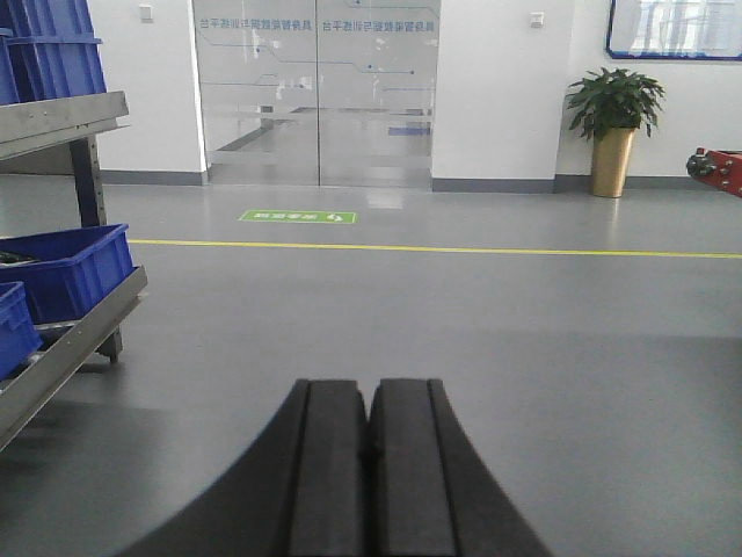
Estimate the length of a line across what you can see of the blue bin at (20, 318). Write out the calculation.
Physical size ≈ 17.3 cm
Edges: (20, 283), (20, 362)
Apparent size = 362 − 283 = 79 px
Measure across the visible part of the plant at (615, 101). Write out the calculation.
Physical size ≈ 41.2 cm
Edges: (615, 70), (615, 127)
Apparent size = 127 − 70 = 57 px
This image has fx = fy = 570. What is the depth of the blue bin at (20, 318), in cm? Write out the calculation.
Depth = focal length × physical size ÷ apparent size = 570 × 17.3 ÷ 79 = 124.8 cm
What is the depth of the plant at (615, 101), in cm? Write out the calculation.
Depth = focal length × physical size ÷ apparent size = 570 × 41.2 ÷ 57 = 412.0 cm
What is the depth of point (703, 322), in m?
2.284
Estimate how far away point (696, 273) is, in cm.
277.9
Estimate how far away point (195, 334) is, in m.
2.140
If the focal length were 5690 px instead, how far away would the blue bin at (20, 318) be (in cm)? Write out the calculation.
Depth = focal length × physical size ÷ apparent size = 5690 × 17.3 ÷ 79 = 1246.0 cm
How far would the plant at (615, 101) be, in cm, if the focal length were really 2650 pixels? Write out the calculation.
Depth = focal length × physical size ÷ apparent size = 2650 × 41.2 ÷ 57 = 1915.4 cm
